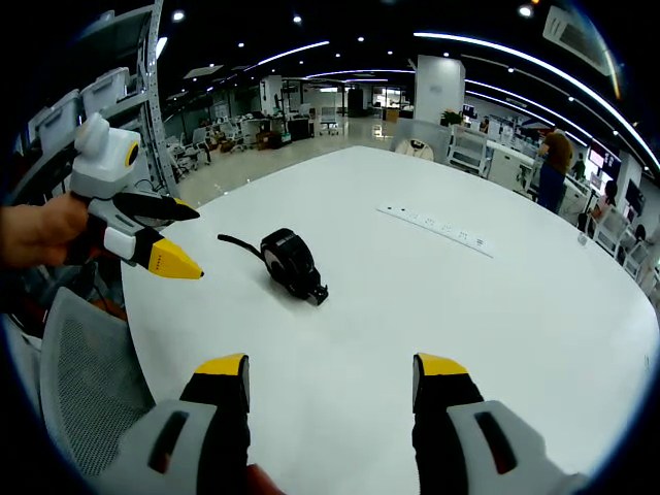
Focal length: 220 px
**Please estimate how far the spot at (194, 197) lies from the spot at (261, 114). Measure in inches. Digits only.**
118.7

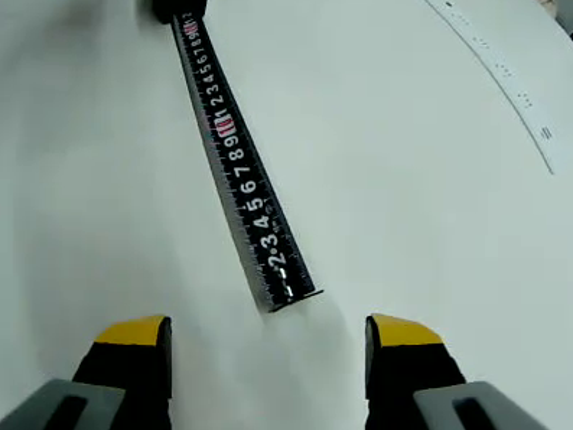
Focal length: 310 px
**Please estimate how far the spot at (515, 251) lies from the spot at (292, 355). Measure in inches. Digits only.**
7.1

